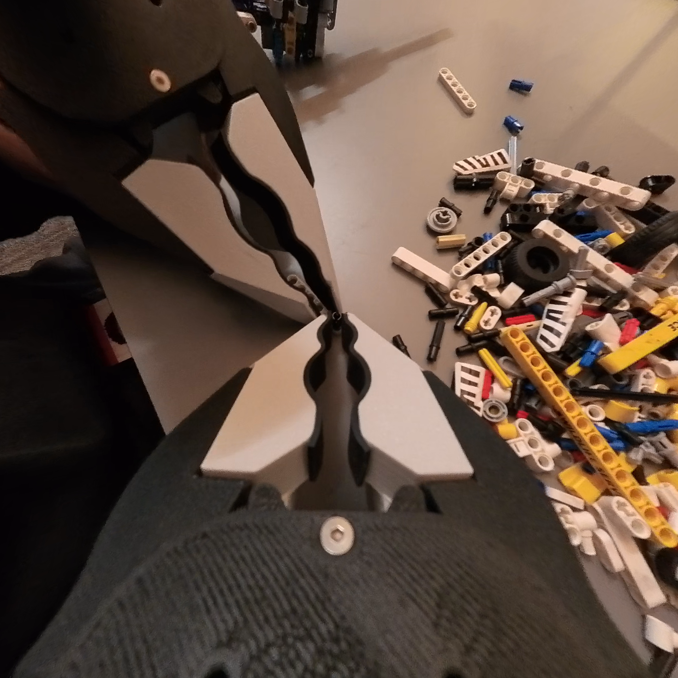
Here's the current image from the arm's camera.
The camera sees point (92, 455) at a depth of 16.0 centimeters.
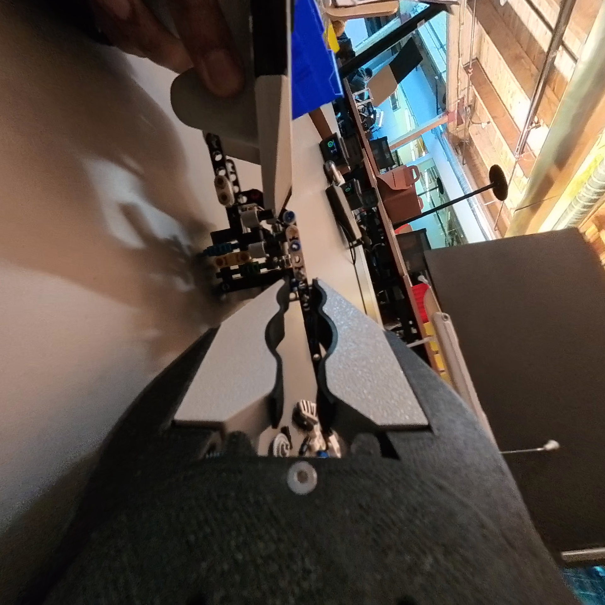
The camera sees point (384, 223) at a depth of 194.1 centimeters.
